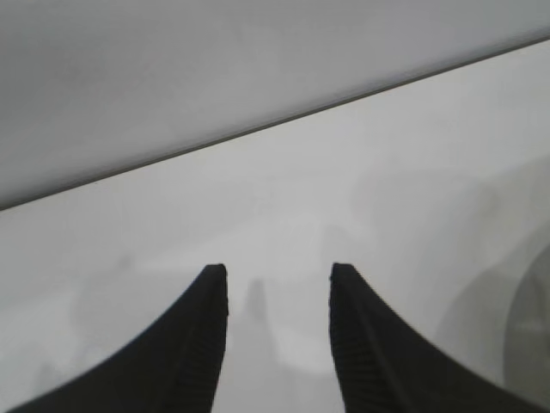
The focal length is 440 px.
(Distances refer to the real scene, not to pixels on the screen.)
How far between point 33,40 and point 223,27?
82 millimetres

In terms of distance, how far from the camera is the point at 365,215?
293 mm

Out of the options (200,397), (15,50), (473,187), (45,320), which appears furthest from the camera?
(473,187)

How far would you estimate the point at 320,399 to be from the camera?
251 millimetres

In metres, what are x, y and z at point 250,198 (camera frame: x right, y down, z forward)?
(-0.019, 0.002, 0.287)

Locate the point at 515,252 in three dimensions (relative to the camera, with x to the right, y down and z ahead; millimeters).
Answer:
(155, 38, 296)

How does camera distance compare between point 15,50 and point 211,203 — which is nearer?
point 15,50

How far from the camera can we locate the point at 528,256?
29.7cm

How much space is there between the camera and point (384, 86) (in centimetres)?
33.9

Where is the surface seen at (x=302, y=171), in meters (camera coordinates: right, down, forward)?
(0.015, -0.016, 0.298)

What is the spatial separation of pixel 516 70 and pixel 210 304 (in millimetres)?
344

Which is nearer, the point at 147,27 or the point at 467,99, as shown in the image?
the point at 147,27

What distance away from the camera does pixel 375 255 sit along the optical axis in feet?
0.932

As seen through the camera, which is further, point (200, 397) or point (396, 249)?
point (396, 249)

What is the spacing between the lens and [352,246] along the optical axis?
0.933 feet

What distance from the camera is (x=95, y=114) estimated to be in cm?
23.5

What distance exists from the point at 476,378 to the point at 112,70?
199 millimetres

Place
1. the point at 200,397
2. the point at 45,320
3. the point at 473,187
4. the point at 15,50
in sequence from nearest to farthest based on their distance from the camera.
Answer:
the point at 200,397 → the point at 15,50 → the point at 45,320 → the point at 473,187

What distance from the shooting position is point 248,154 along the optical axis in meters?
0.297

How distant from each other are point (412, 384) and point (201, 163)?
0.784ft

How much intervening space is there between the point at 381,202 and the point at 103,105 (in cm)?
18.0

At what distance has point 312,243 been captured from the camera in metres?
0.282

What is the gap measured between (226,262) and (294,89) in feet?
0.395
